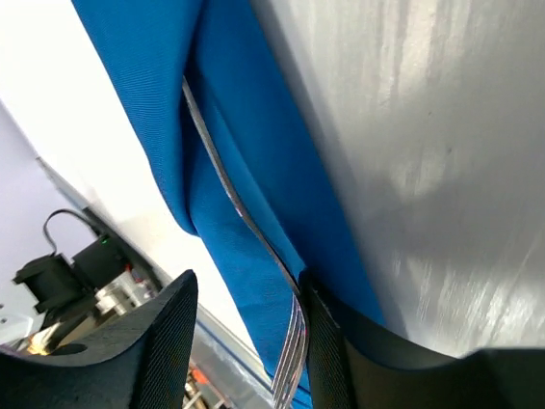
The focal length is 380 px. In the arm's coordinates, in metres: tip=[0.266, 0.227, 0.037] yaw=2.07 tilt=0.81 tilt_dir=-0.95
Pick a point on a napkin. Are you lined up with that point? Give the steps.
Napkin: pixel (266, 145)
Spot straight below the gripper: (255, 268)
Error right in the image ≈ -0.006 m (measured parallel to the ground, though from here the point appears right of the landing spot)
Error up in the image ≈ 0.057 m
Image right, in the arm's axes = (cos(yaw), sin(yaw)) = (cos(2.07), sin(2.07)) = (-0.479, 0.878)
Image up, in the arm's axes = (-sin(yaw), cos(yaw)) = (-0.878, -0.479)
Move = error right × image right + error up × image up = -0.006 × (-0.479, 0.878) + 0.057 × (-0.878, -0.479) = (-0.047, -0.033) m
Target = tip + move = (0.266, 0.227) + (-0.047, -0.033) = (0.219, 0.194) m
Distance to move = √((-0.047)² + (-0.033)²) = 0.057 m
Lined up (within 0.02 m)? 0.057 ≥ 0.02, so no
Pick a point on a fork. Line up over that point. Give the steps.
Fork: pixel (289, 362)
Spot straight below the gripper: (255, 268)
Error right in the image ≈ 0.031 m
Error up in the image ≈ -0.029 m
Image right, in the arm's axes = (cos(yaw), sin(yaw)) = (cos(2.07), sin(2.07)) = (-0.479, 0.878)
Image up, in the arm's axes = (-sin(yaw), cos(yaw)) = (-0.878, -0.479)
Move = error right × image right + error up × image up = 0.031 × (-0.479, 0.878) + (-0.029) × (-0.878, -0.479) = (0.011, 0.041) m
Target = tip + move = (0.266, 0.227) + (0.011, 0.041) = (0.277, 0.268) m
Distance to move = √(0.011² + 0.041²) = 0.042 m
Lined up before the move (within 0.02 m)? 0.042 ≥ 0.02, so no
